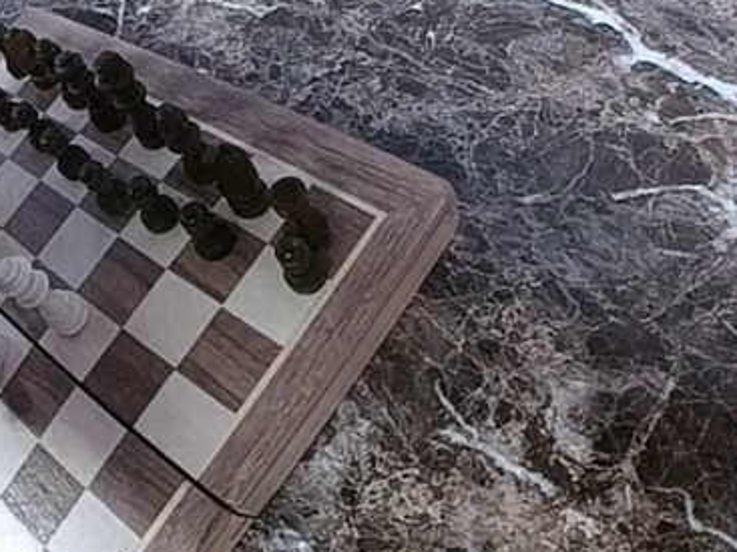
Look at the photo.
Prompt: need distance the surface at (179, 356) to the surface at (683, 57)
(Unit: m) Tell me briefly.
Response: approx 0.26 m

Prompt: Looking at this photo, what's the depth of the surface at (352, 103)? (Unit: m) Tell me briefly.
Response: Its depth is about 0.31 m.

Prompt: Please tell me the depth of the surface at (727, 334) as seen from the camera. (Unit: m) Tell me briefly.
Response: It's roughly 0.24 m from the lens.

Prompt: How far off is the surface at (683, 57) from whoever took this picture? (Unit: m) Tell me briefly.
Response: 0.29 m or so.

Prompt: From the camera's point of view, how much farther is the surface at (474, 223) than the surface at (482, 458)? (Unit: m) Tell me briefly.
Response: Something like 0.04 m.

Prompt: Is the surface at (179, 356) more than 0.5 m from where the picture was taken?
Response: No.

